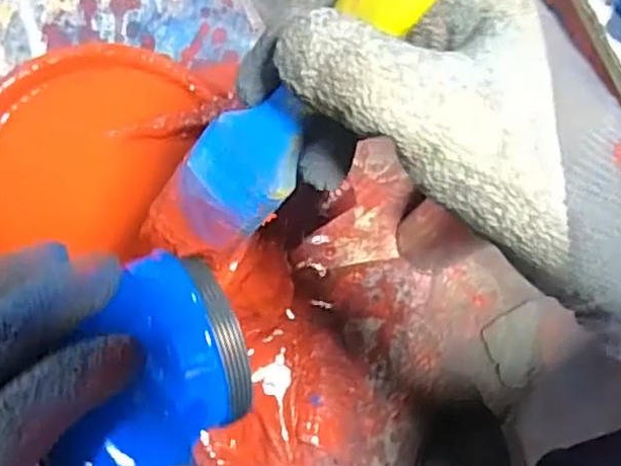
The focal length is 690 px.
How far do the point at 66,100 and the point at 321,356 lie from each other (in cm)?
32.2

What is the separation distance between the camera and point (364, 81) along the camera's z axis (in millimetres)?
183

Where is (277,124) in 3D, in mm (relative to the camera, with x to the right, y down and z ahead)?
(-11, -34, 225)

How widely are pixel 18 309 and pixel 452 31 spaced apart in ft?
0.504

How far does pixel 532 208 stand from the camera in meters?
0.184

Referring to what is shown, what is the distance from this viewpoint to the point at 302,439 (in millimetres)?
618

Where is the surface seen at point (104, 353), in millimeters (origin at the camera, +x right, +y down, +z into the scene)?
(-65, 38, 213)

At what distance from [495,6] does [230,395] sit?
158mm

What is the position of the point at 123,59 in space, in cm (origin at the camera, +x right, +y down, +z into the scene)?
(-12.1, -10.9, 44.6)

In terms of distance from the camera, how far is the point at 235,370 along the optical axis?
25.5cm

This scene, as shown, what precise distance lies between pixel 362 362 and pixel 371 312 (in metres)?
0.047

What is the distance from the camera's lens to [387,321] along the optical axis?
0.648 m

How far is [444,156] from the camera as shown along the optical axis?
184 mm

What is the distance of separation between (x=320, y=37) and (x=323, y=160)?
48mm

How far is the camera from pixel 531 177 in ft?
0.596

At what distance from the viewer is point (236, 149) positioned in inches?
9.31

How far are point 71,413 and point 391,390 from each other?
47.3 centimetres

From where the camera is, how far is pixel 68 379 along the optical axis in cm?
20.4
